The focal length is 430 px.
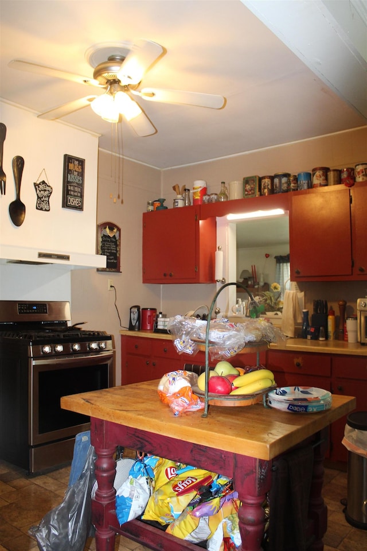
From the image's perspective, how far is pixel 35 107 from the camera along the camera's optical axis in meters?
3.23

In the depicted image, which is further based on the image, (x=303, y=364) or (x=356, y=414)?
(x=303, y=364)

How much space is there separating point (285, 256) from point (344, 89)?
4.88ft

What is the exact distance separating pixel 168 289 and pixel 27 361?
6.69 ft

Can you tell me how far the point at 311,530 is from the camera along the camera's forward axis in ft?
5.88

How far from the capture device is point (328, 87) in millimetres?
2748

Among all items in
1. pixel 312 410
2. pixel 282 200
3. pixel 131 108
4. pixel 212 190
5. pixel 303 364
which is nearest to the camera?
pixel 312 410

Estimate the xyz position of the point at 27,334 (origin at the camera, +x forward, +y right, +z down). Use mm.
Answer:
(3023, -1085, 410)

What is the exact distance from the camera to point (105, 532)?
171cm

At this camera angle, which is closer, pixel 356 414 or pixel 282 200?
pixel 356 414

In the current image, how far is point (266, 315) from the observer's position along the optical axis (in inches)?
154

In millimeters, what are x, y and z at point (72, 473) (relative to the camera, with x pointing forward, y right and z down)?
(2014, -515, 919)

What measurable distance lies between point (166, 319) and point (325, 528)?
2.46m

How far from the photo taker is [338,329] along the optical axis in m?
3.46

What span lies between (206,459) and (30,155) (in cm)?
266

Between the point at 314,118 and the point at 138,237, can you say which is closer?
the point at 314,118

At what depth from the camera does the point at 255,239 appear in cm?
405

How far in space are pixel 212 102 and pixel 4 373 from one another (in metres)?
2.27

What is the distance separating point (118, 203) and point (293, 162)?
1.69 m

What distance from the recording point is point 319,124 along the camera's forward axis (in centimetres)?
341

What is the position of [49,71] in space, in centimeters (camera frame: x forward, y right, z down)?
(213, -66, -100)

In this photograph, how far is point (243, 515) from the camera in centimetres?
130

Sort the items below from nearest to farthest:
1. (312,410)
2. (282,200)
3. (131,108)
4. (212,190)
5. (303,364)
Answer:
1. (312,410)
2. (131,108)
3. (303,364)
4. (282,200)
5. (212,190)
